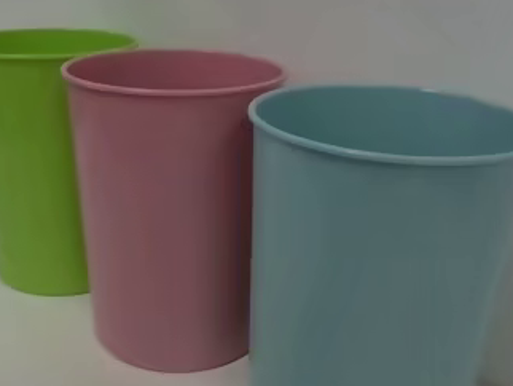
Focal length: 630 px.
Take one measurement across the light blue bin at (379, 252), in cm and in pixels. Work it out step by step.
Physical size ≈ 13.8 cm
Edges: (252, 291), (493, 291)
Apparent size = 493 - 252 = 241 px
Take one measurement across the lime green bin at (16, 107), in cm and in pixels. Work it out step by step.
Physical size ≈ 26.6 cm
Edges: (43, 29), (43, 294)
Apparent size = 294 - 29 = 265 px
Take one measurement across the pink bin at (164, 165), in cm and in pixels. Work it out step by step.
Physical size ≈ 26.6 cm
Edges: (174, 51), (174, 370)
Apparent size = 370 - 51 = 319 px
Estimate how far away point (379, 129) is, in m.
0.424
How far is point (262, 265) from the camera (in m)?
0.372
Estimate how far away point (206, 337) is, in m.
0.489
